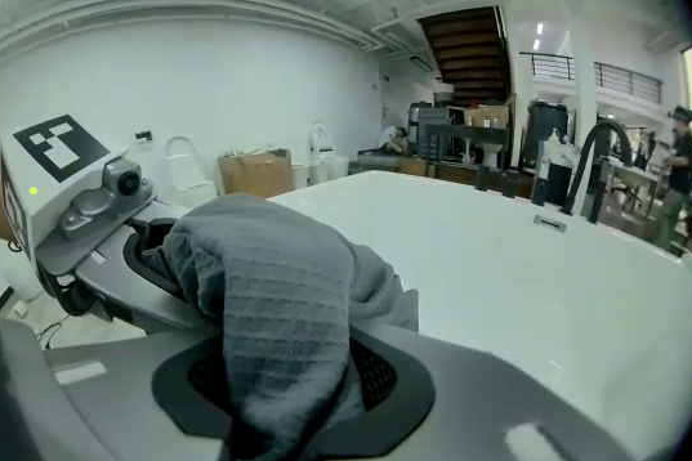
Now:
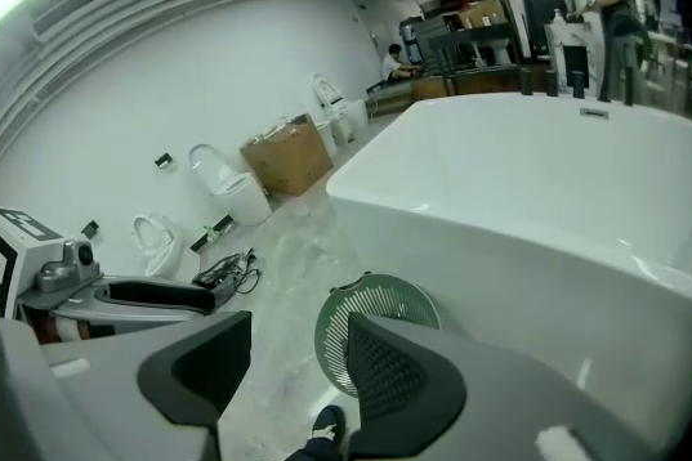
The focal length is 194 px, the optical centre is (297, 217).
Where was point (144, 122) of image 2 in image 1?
[144, 95]
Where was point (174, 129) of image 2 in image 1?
[167, 113]
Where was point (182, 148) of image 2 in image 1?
[164, 133]
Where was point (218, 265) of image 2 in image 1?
hidden
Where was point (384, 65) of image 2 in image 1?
[383, 135]
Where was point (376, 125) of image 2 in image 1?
hidden
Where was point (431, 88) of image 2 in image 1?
[414, 168]
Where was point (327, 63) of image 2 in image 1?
[332, 115]
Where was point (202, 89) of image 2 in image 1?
[209, 89]
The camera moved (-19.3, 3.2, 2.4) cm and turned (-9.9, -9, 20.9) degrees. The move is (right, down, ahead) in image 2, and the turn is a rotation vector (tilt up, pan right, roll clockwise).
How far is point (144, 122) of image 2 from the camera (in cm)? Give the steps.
Same point in image 1: (144, 95)
Lens distortion: too large to triangulate
Estimated depth ≈ 155.3 cm
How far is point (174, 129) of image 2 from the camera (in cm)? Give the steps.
Same point in image 1: (167, 113)
Lens distortion: too large to triangulate
Estimated depth ≈ 173.2 cm
